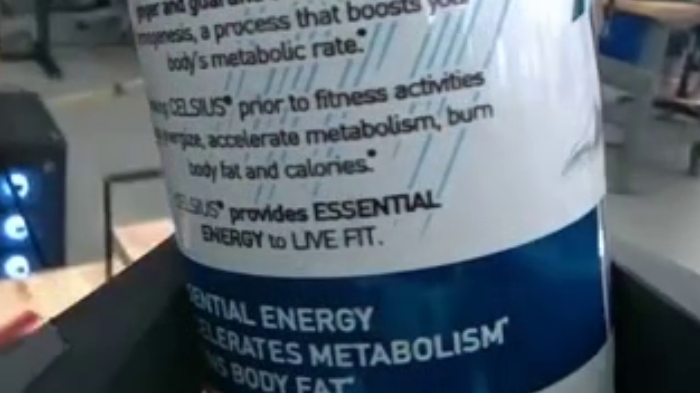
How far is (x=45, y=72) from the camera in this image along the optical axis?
3.983 meters

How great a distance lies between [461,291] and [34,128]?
6.676 ft

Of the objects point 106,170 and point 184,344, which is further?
point 106,170

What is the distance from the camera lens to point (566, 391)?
0.083 metres

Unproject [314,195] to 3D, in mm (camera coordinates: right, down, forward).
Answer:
(-4, 0, 73)

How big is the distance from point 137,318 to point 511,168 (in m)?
0.042

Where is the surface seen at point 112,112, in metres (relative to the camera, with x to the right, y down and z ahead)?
(-1.159, -0.413, 3.525)

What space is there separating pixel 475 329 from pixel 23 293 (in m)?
0.637

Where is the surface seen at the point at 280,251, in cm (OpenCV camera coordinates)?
(-0.7, 0.6, 7.6)

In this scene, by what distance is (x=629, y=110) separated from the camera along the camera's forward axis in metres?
3.478

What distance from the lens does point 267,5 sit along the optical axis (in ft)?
0.227

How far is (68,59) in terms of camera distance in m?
4.260

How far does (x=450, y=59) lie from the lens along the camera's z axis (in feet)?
0.231

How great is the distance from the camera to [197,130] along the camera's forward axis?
77 mm

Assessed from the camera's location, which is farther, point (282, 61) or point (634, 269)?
point (634, 269)

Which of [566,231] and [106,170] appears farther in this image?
[106,170]

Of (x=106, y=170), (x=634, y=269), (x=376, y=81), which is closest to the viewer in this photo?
(x=376, y=81)

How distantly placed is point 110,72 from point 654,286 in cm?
427.1

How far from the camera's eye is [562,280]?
0.080m

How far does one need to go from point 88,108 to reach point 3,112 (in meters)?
1.617

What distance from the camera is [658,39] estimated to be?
127.93 inches

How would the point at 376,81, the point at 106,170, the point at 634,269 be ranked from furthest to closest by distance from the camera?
the point at 106,170 → the point at 634,269 → the point at 376,81
